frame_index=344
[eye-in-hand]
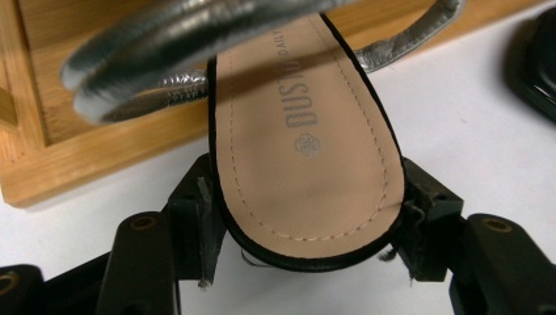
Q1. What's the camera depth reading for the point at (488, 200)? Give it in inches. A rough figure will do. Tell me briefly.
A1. Its depth is about 5 in.

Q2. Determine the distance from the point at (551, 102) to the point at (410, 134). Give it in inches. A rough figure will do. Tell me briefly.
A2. Looks like 3 in.

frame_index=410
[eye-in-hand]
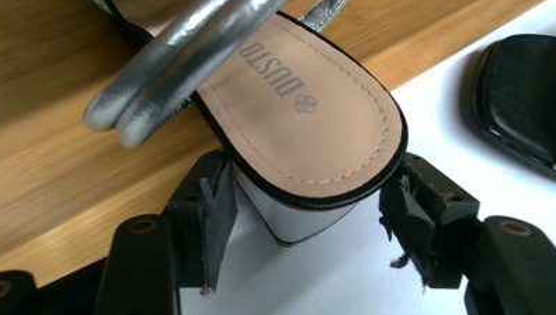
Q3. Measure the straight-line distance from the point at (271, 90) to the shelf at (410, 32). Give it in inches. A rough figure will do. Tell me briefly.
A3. approx 5 in

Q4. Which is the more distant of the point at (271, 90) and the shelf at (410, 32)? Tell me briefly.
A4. The shelf at (410, 32), it's more distant.

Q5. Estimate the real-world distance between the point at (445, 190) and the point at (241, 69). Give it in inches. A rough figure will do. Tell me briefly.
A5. Best guess: 3 in.

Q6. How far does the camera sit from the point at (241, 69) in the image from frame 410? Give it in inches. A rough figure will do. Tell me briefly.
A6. It's roughly 4 in from the lens.

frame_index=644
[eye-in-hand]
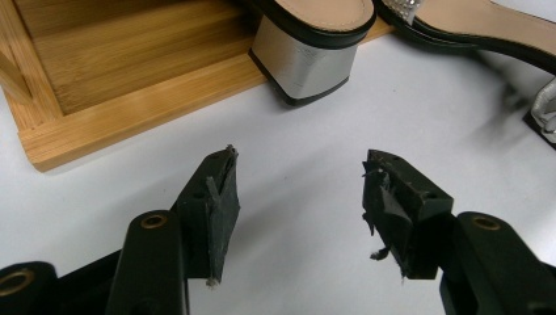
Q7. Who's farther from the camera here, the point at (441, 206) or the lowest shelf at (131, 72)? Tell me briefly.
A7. I'd go with the lowest shelf at (131, 72).

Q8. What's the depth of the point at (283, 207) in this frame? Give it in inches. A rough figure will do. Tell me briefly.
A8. About 6 in.

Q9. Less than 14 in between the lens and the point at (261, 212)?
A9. Yes.

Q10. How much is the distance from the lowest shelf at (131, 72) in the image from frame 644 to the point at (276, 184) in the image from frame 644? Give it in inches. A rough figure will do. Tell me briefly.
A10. My estimate is 4 in.

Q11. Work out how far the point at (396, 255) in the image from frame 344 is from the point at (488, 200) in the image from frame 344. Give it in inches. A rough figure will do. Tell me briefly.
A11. ~2 in

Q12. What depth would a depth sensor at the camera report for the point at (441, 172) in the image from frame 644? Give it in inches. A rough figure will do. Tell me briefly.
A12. Roughly 7 in from the viewpoint.

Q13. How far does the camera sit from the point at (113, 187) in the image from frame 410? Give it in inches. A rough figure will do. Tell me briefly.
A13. Roughly 5 in from the viewpoint.

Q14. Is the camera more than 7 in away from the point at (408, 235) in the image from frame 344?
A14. No.

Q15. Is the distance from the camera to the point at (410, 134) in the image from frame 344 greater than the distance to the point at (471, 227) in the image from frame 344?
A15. Yes.

